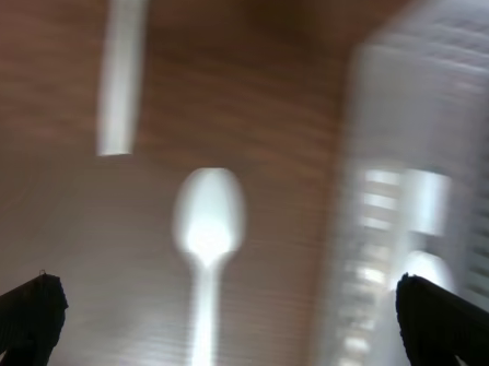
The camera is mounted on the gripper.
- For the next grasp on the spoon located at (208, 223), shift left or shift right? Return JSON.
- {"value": "left"}
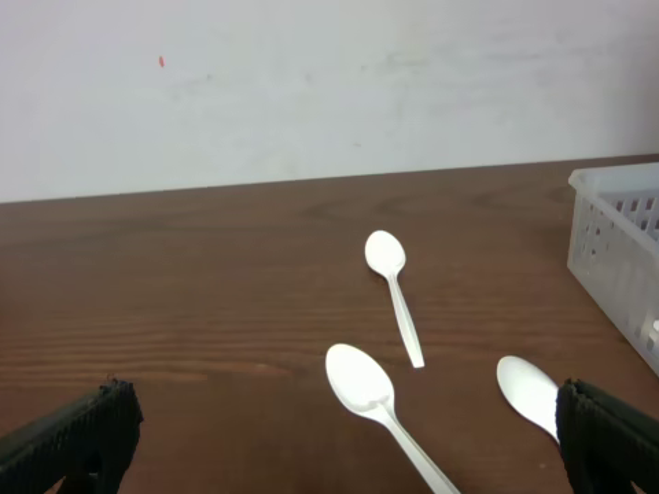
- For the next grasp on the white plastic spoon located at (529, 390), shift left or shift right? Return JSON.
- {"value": "right"}
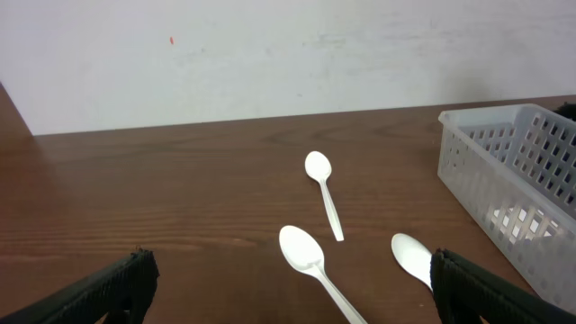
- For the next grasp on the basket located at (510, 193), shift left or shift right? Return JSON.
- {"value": "right"}
